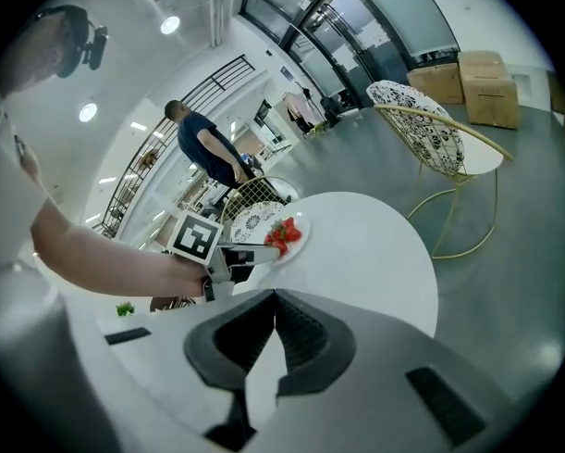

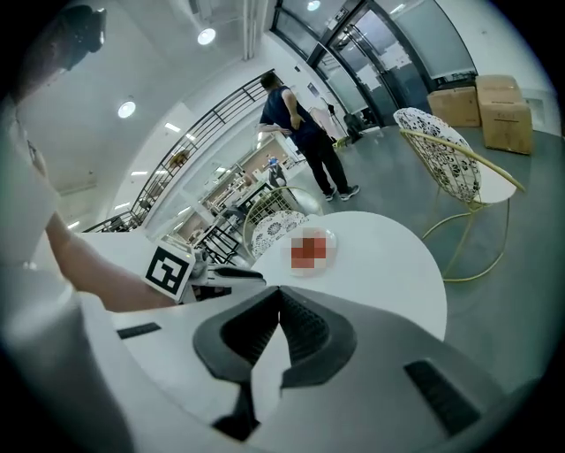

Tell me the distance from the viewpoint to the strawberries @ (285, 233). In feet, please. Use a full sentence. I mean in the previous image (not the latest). Relative to the camera, the strawberries @ (285, 233) sit at a depth of 1.0 ft.
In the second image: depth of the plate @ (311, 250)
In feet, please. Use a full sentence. The distance between the lens and the plate @ (311, 250) is 1.0 ft.
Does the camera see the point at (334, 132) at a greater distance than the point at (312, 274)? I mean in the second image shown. yes
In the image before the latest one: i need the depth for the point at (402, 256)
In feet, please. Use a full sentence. The z-distance from the camera to the point at (402, 256) is 0.5 ft.
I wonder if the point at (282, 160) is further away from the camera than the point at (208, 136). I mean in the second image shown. yes
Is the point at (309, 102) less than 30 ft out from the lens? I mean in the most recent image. yes
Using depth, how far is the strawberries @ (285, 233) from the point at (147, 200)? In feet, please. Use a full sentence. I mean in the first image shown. The strawberries @ (285, 233) and the point at (147, 200) sit about 18.4 ft from each other.
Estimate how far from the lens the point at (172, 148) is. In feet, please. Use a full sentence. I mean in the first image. In camera coordinates, the point at (172, 148) has a depth of 10.6 ft.
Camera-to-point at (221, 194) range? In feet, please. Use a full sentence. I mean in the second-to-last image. The camera is separated from the point at (221, 194) by 6.6 ft.
